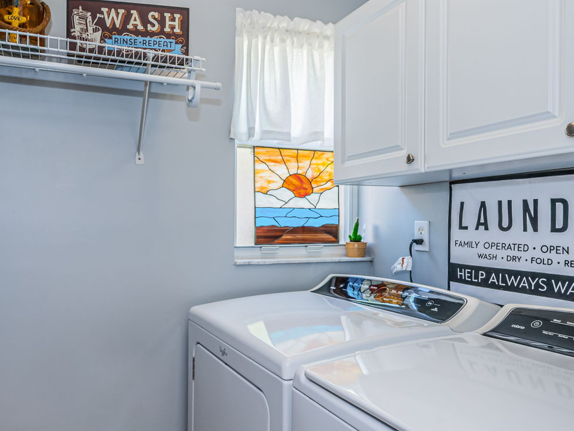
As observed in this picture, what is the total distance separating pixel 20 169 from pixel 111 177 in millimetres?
338

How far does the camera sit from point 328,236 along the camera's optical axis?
2.31m

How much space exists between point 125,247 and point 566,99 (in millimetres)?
1480

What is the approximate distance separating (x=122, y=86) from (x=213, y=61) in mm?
416

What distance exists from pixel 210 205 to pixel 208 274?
30 centimetres

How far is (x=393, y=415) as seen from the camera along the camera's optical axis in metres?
0.81

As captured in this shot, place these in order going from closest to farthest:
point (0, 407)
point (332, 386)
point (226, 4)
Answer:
point (332, 386)
point (0, 407)
point (226, 4)

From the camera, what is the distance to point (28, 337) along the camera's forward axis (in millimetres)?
1572

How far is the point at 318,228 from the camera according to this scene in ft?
7.54

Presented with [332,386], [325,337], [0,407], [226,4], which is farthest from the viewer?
[226,4]

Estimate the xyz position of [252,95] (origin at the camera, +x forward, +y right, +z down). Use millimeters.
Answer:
(2051, -176, -521)

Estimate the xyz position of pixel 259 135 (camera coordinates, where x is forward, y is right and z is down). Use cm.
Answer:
(206, -15, -35)

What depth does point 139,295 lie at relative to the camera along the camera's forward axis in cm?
179

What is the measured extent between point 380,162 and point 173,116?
0.86 m

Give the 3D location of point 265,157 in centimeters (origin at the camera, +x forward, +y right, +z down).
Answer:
(217, -12, -27)

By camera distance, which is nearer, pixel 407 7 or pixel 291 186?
pixel 407 7

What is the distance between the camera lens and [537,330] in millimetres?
1321

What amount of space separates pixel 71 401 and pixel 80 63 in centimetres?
134

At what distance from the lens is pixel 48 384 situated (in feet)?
5.22

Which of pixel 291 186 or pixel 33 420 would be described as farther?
pixel 291 186

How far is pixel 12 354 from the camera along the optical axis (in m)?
1.54

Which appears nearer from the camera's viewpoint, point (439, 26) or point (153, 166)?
point (439, 26)

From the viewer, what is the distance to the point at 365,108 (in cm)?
179
